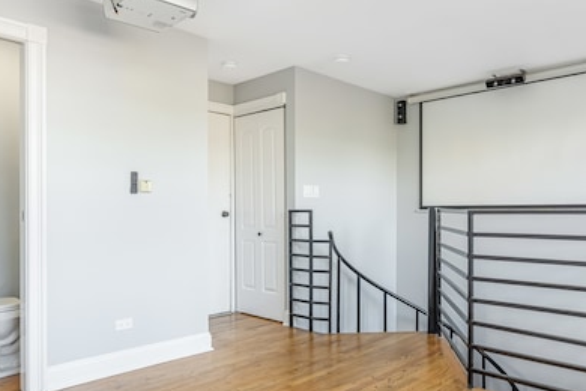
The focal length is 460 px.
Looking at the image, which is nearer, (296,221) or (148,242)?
(148,242)

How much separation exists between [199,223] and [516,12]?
2755 mm

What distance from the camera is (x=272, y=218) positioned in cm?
461

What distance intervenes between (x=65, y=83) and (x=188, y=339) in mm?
1948

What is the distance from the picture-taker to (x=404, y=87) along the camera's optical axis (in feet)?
16.5

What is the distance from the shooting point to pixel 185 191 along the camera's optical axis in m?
3.55

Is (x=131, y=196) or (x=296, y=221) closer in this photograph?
(x=131, y=196)

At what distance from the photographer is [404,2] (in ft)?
9.61

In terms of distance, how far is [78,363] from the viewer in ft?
9.91

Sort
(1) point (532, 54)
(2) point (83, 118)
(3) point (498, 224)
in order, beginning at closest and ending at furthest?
(2) point (83, 118) → (1) point (532, 54) → (3) point (498, 224)

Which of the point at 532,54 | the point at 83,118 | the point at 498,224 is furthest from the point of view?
the point at 498,224

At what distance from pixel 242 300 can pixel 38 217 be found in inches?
97.8

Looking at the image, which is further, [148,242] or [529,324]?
[529,324]

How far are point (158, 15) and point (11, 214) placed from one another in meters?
2.07

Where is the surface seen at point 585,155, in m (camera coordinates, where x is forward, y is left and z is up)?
(3.90, -2.66, 0.36)

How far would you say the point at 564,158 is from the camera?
4.05 metres

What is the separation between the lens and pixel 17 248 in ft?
12.3

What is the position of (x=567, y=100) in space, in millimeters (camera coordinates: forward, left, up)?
(4008, -2552, 888)

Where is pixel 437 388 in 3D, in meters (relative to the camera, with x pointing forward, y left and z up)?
(2.69, -0.88, -1.16)

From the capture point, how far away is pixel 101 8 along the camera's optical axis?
10.3 feet

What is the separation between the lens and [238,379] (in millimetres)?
2996

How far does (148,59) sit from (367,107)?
2.56m

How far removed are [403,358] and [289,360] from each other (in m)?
0.82
